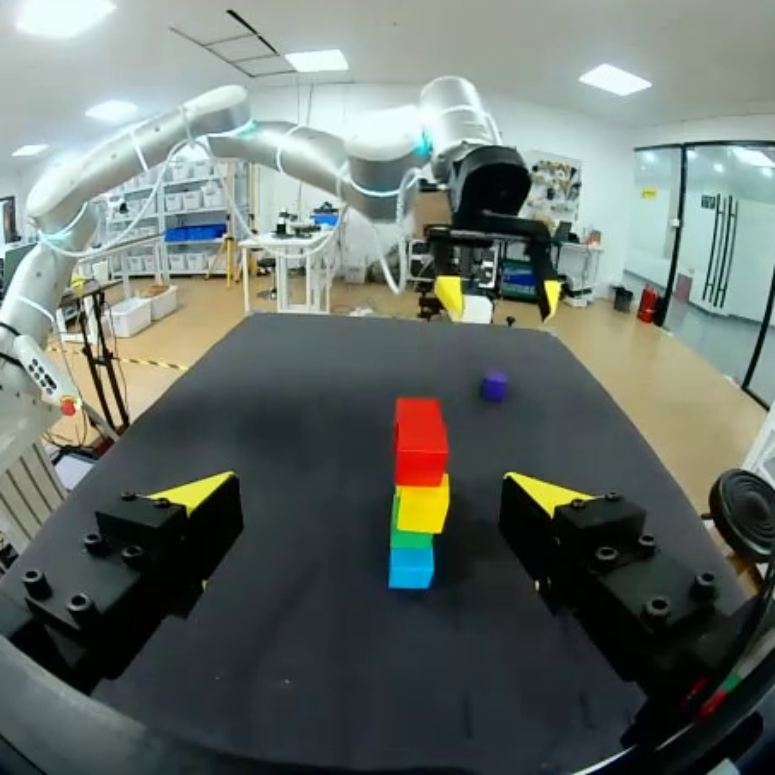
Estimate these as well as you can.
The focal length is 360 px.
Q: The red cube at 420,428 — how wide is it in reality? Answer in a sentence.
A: Width-wise, the red cube at 420,428 comes in at 31 millimetres.
